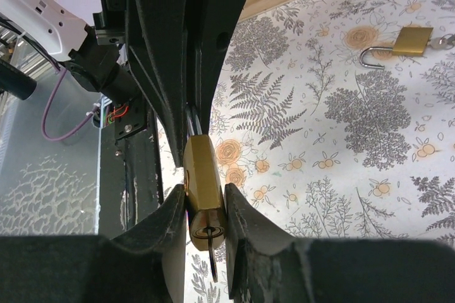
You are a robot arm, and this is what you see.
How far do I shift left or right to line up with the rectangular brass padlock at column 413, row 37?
The sideways correction needed to align the end effector with the rectangular brass padlock at column 413, row 37 is 24.4 cm right.
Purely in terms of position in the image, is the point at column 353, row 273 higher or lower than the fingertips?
In the image, the point at column 353, row 273 appears lower than the fingertips.
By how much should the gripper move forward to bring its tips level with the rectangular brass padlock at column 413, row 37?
In the pointing direction, the distance still to close between the jaws and the rectangular brass padlock at column 413, row 37 is 23.2 cm.
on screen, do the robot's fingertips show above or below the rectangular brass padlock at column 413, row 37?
In the shot, the robot's fingertips are below the rectangular brass padlock at column 413, row 37.
